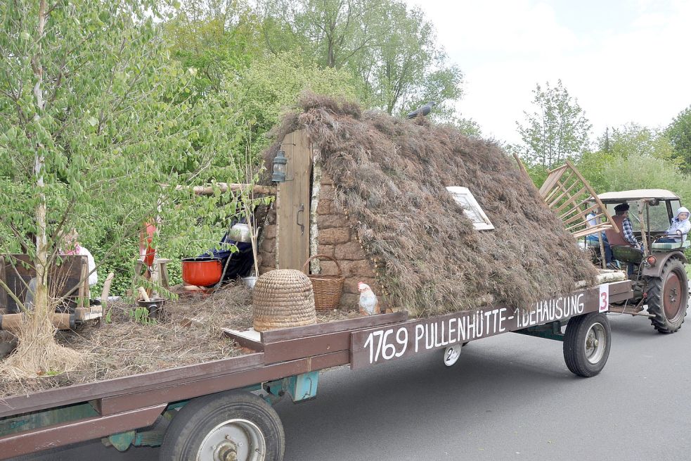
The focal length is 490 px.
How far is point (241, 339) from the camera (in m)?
3.389
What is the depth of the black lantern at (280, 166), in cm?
545.7
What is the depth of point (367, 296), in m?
4.070
